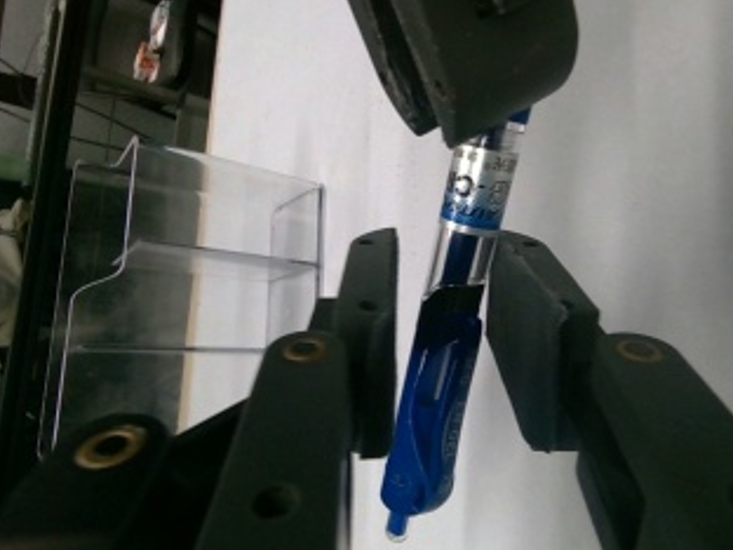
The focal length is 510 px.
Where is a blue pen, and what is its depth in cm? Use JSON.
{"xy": [417, 485], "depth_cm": 10.9}
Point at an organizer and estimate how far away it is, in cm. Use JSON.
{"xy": [189, 269], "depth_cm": 20.7}
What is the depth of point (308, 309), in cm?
24.3
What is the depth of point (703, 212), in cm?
11.6
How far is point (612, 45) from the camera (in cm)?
14.0
